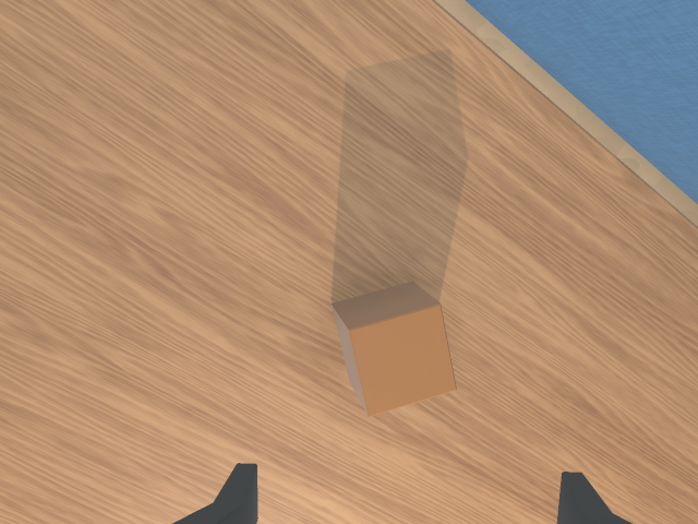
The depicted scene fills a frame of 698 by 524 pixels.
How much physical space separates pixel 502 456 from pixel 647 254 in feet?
0.52

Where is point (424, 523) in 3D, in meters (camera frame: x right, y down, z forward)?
(0.049, 0.168, 0.425)

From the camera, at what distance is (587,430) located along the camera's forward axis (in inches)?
17.18

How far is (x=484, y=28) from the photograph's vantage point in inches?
50.63

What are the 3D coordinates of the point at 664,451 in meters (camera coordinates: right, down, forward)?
(0.219, 0.131, 0.454)

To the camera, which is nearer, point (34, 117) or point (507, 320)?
point (34, 117)

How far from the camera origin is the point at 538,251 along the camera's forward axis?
401mm

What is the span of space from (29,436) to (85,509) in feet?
0.17

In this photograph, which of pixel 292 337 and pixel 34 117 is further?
pixel 292 337

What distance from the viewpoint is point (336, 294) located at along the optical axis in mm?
381

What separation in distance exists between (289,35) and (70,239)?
6.07 inches

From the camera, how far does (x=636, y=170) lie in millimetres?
1418

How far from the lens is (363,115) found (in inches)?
14.27

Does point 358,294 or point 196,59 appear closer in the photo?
point 196,59

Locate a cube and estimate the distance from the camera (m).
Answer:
(395,347), 0.341 m

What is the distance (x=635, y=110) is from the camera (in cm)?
122.6

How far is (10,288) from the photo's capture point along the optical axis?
344 millimetres

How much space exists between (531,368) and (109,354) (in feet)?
0.83
